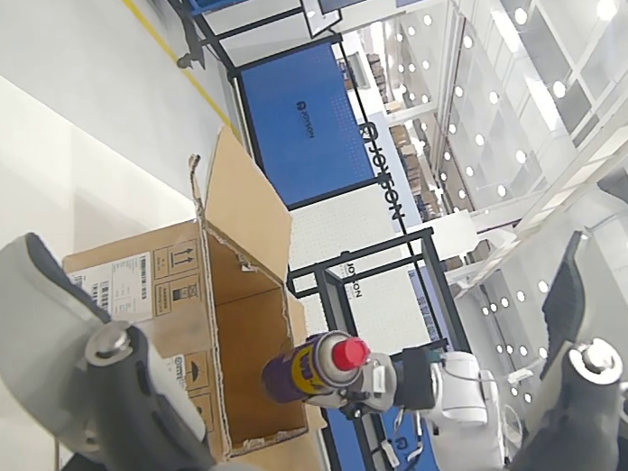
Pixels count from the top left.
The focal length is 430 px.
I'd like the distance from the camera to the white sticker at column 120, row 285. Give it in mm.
435mm.

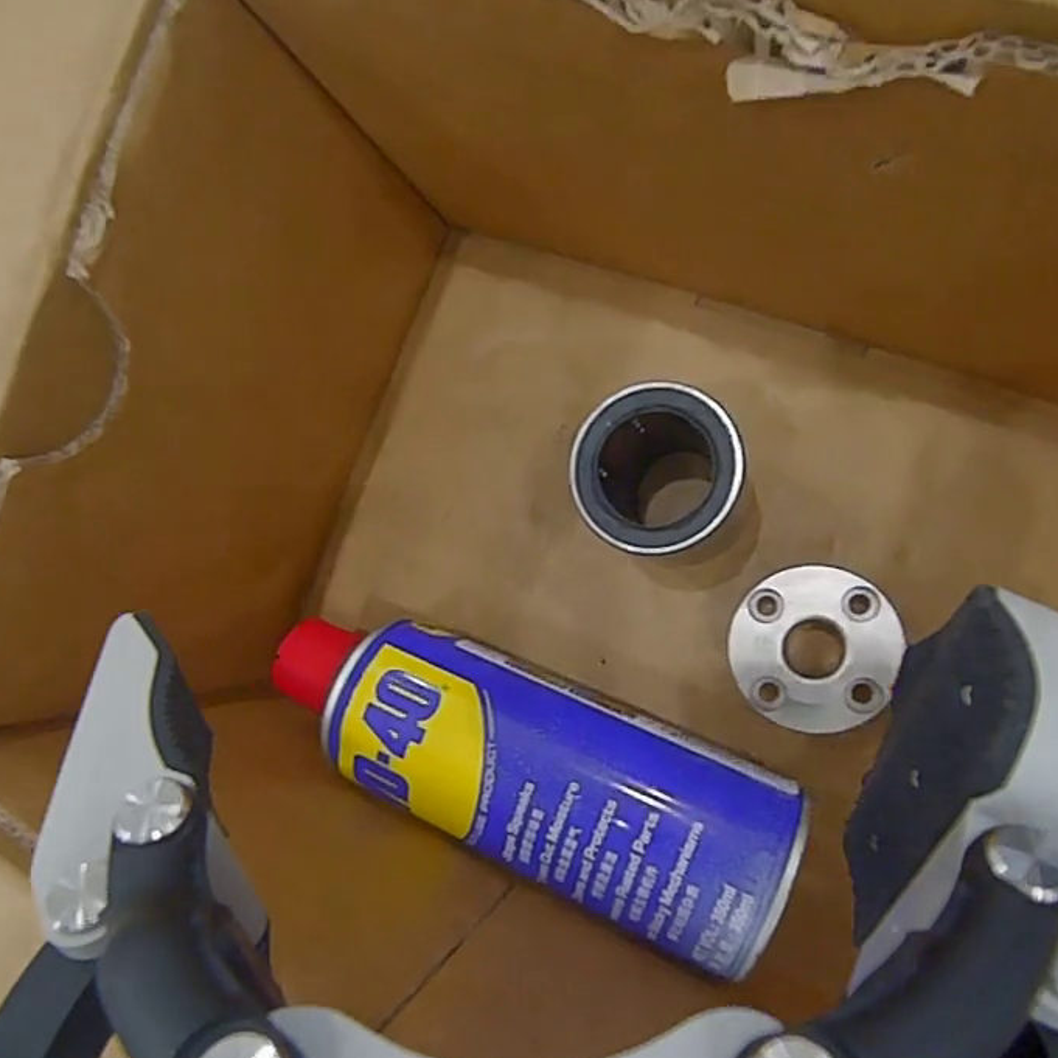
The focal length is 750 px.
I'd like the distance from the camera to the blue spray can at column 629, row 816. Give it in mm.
222mm.

